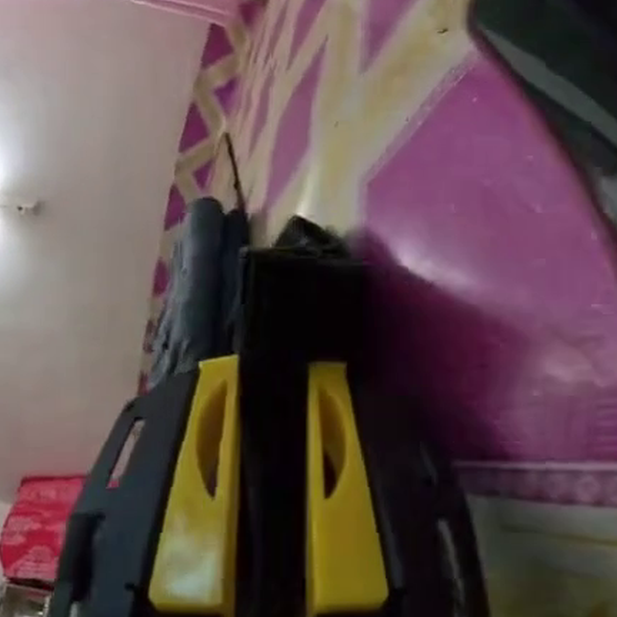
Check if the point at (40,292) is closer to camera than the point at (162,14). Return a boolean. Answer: False
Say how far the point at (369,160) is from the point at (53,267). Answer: 247 centimeters.
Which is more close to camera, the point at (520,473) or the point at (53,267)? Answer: The point at (520,473).
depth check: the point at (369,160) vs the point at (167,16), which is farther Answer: The point at (167,16).
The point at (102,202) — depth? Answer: 209 centimeters.
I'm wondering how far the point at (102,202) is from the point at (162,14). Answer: 106 centimeters.
